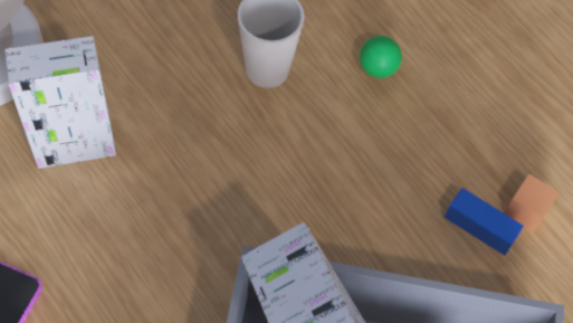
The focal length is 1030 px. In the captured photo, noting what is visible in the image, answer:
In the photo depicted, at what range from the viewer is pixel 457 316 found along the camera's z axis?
99.0 centimetres

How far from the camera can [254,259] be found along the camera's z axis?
33.80 inches

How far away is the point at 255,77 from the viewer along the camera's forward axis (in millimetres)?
1153

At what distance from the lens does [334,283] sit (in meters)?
0.810

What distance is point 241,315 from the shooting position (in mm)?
1008
